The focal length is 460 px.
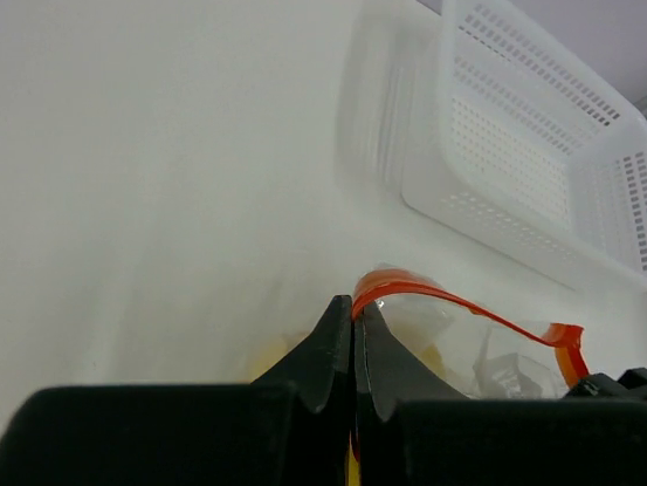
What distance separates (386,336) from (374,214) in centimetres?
31.4

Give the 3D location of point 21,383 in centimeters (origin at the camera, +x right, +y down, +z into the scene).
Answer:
(-16.1, 7.5, 25.0)

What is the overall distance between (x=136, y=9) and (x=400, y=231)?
0.938 ft

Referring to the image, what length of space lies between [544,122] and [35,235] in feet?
1.855

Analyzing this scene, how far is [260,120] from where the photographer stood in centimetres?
39.2

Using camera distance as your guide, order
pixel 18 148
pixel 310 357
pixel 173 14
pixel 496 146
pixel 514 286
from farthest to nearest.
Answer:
pixel 496 146, pixel 514 286, pixel 173 14, pixel 18 148, pixel 310 357

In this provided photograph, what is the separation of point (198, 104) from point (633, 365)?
22.60 inches

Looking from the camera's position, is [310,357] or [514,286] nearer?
[310,357]

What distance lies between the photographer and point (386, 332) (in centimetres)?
11.1

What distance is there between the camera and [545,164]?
1.935 ft

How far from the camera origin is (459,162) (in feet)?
1.105

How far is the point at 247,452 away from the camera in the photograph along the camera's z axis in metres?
0.032

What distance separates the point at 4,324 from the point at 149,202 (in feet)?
0.365

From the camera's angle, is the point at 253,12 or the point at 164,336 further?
the point at 253,12

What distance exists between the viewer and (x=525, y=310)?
1.546ft

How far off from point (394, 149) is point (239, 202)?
0.604 ft

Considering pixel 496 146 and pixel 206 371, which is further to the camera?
pixel 496 146

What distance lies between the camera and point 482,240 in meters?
0.455

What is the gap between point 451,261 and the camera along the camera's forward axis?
1.450 feet

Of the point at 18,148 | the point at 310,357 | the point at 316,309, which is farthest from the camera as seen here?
the point at 316,309

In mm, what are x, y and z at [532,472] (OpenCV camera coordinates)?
(14, 15, 29)

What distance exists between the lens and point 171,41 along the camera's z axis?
37.7cm

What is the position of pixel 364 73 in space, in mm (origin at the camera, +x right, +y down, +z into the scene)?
(43, -178, 480)
